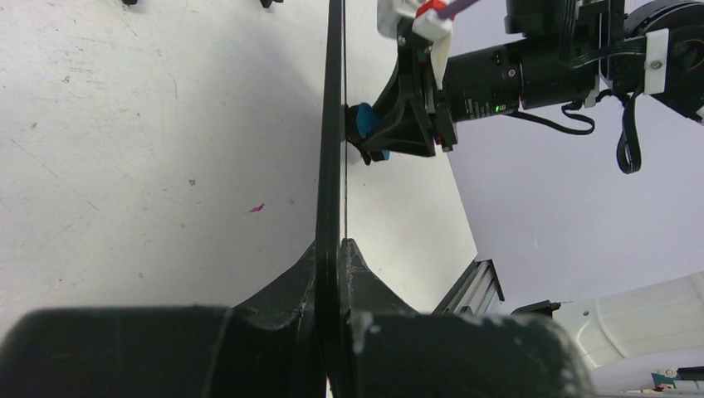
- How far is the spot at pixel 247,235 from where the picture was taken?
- 0.268 m
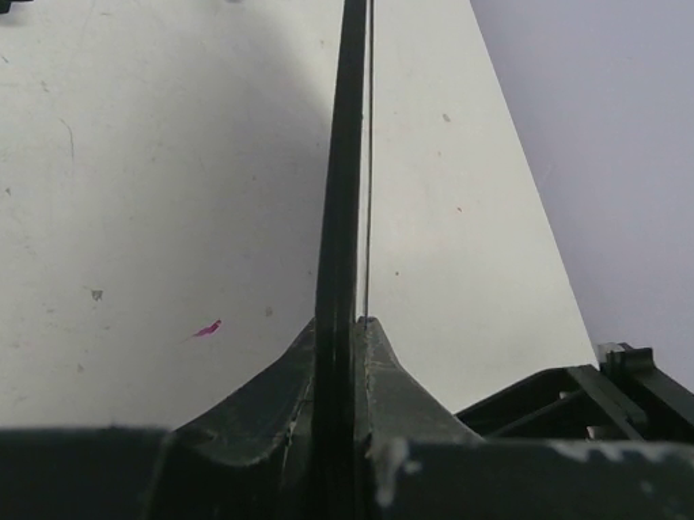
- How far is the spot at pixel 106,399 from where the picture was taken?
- 0.237 m
